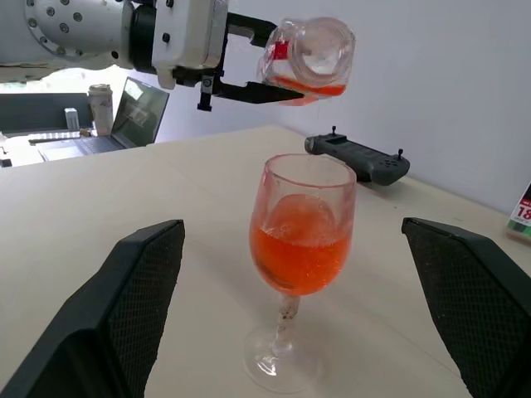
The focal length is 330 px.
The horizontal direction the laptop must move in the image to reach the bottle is right.
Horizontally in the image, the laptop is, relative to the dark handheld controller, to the left.
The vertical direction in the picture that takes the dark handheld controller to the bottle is up.
